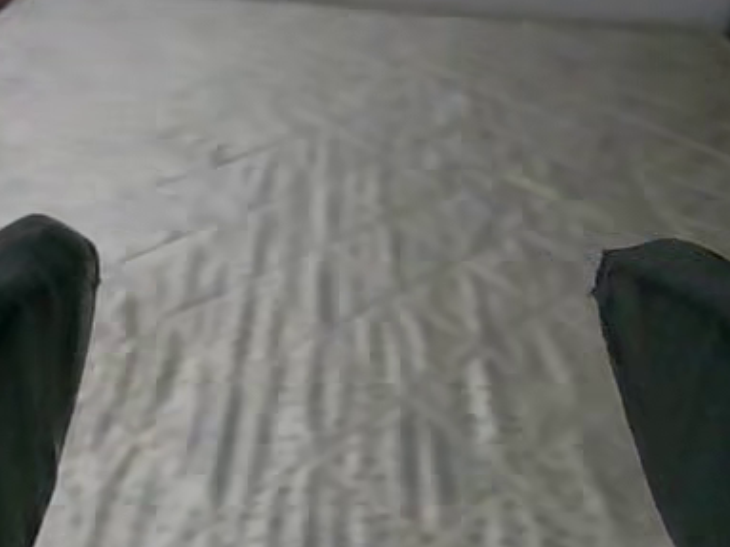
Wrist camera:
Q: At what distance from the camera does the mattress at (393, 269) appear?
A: About 77.3 centimeters.
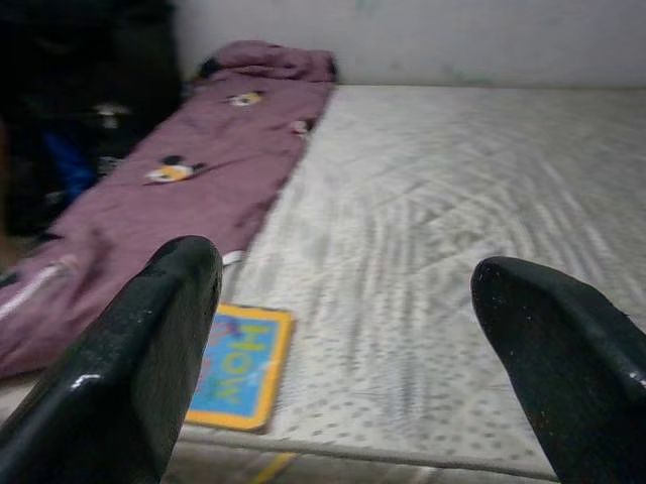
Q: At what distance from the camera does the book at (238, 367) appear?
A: About 48.7 centimeters.
